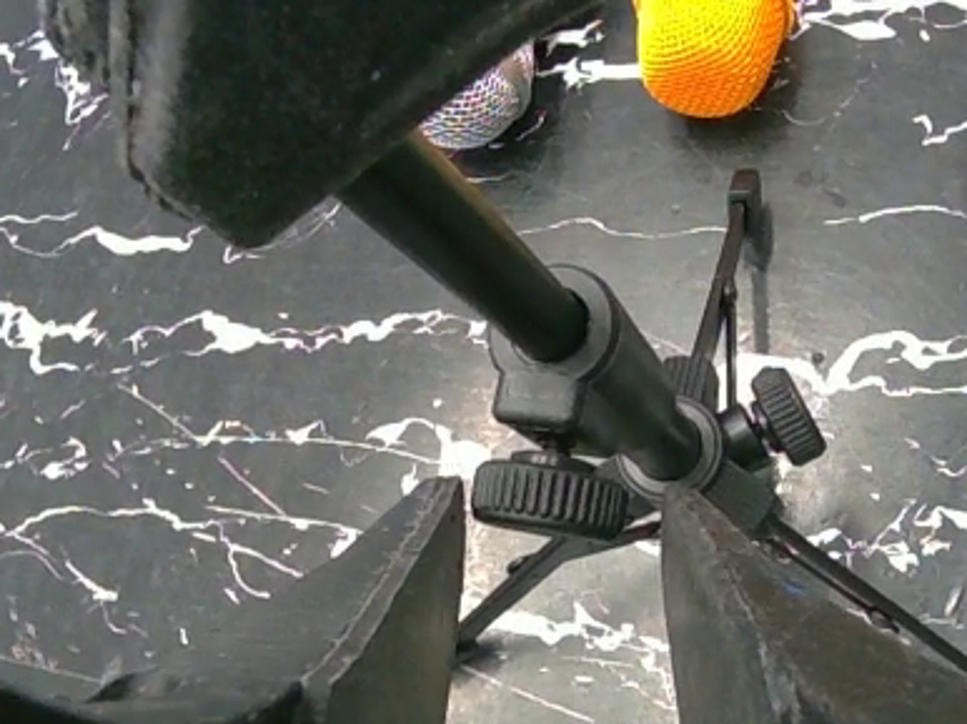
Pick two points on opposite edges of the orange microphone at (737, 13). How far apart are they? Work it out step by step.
Real size ≈ 5.0 cm
Edge pixels: (633, 25), (795, 8)
Size in pixels = √((795 - 633)² + (25 - 8)²) = 163 px
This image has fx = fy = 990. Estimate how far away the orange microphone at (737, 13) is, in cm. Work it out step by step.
Distance = focal length · real size / size in pixels = 990 · 5.0 / 163 = 30.4 cm
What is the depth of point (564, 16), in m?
0.073
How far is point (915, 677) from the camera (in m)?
0.077
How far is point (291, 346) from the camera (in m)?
0.350
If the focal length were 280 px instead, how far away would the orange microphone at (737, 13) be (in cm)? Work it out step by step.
Distance = focal length · real size / size in pixels = 280 · 5.0 / 163 = 8.6 cm
